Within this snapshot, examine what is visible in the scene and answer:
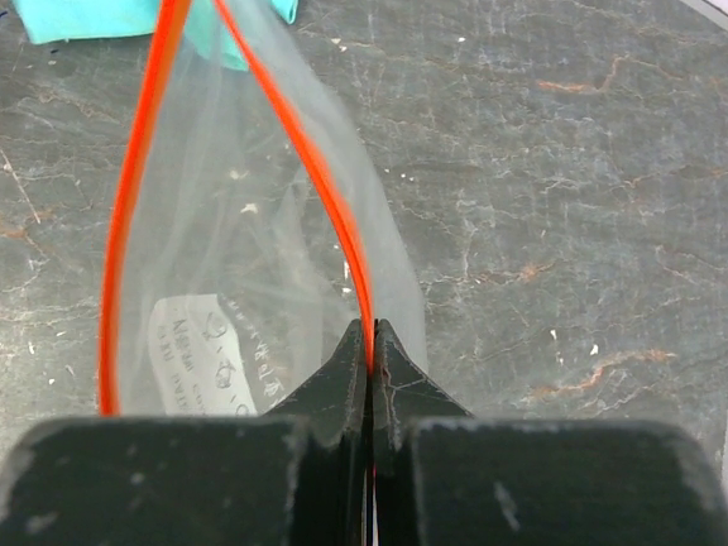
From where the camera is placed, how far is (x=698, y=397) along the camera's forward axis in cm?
46.9

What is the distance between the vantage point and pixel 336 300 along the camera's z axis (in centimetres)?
34.7

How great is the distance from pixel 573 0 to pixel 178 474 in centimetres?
53.7

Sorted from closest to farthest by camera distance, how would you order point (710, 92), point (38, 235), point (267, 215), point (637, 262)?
1. point (38, 235)
2. point (267, 215)
3. point (637, 262)
4. point (710, 92)

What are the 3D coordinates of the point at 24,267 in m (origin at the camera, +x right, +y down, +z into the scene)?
(-0.195, -0.003, 0.286)

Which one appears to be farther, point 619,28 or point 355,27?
point 619,28

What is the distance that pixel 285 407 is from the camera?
0.277 ft

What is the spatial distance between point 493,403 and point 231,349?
206 millimetres

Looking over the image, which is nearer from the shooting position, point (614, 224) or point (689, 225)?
point (614, 224)

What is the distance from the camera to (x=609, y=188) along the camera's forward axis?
447 millimetres

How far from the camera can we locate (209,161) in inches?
12.99

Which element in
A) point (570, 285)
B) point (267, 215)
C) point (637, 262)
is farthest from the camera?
point (637, 262)

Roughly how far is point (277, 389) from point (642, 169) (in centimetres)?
39.4

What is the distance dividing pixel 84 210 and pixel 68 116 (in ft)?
0.189

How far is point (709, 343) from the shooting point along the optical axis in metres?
0.479

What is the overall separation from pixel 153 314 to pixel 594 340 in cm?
35.6

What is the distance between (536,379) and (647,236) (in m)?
0.186

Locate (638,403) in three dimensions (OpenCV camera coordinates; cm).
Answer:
(25.1, 11.9, 44.1)

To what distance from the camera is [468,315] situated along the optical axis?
0.385 m

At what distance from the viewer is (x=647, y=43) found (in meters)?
0.481

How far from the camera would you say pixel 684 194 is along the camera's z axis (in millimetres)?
483

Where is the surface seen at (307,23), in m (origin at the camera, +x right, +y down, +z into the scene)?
(-0.041, -0.181, 0.356)
